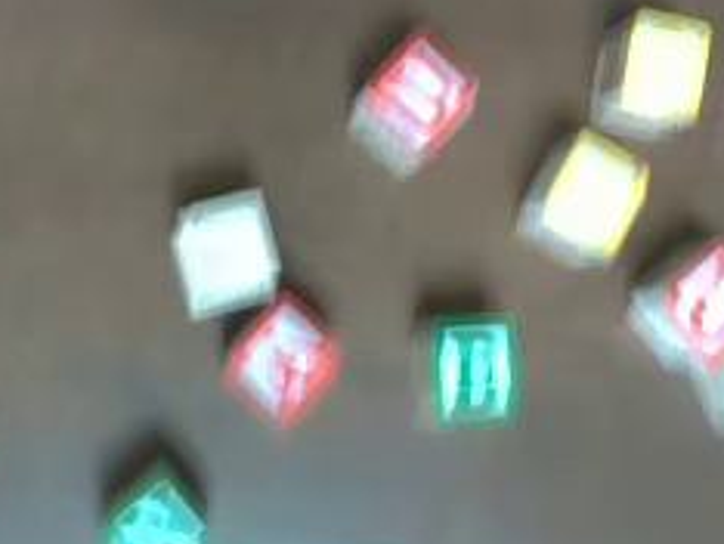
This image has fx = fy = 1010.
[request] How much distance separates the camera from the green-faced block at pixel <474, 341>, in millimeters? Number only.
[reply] 350
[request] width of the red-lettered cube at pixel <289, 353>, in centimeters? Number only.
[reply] 3.5
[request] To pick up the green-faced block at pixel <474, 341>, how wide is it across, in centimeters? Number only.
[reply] 3.2
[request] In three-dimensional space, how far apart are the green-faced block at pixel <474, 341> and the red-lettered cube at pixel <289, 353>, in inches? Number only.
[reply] 2.6
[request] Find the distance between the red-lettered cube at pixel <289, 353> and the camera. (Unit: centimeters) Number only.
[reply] 34.3
